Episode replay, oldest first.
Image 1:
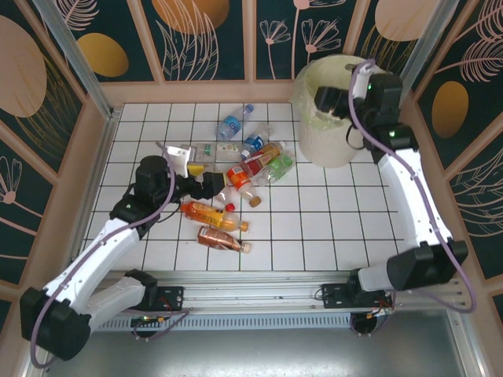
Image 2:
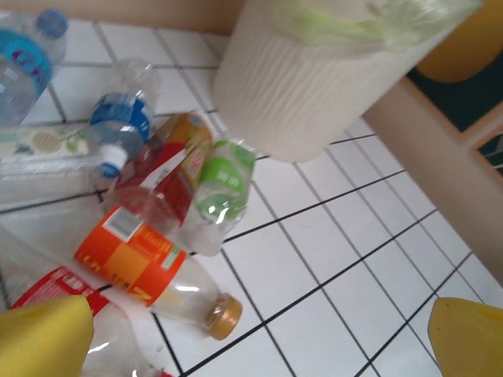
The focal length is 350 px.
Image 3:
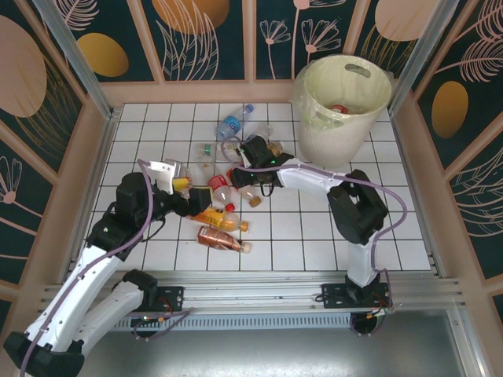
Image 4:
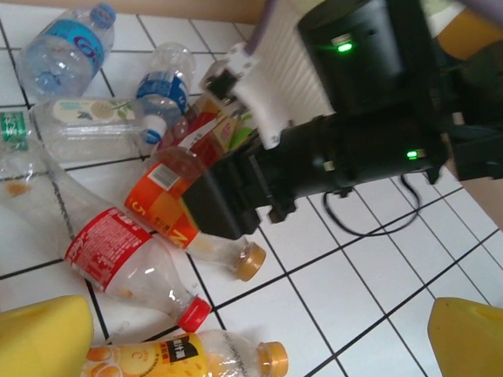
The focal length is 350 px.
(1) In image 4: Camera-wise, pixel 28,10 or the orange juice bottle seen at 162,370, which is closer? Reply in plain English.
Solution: The orange juice bottle seen at 162,370.
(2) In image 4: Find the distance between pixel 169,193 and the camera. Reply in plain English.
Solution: That's 33.4 cm.
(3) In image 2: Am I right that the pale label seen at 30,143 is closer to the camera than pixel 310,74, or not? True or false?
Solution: True.
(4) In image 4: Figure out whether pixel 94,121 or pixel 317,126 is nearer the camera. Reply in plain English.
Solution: Should be pixel 317,126.
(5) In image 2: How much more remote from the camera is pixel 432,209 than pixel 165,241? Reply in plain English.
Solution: That's about 37.1 cm.
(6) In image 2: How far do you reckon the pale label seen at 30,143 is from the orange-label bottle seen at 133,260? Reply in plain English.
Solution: Somewhere around 13.7 cm.
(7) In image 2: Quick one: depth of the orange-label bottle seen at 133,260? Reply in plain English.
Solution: It's 27.9 cm away.
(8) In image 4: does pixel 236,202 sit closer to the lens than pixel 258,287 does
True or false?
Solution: True.
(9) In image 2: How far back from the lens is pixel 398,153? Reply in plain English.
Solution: 78.1 cm from the camera.
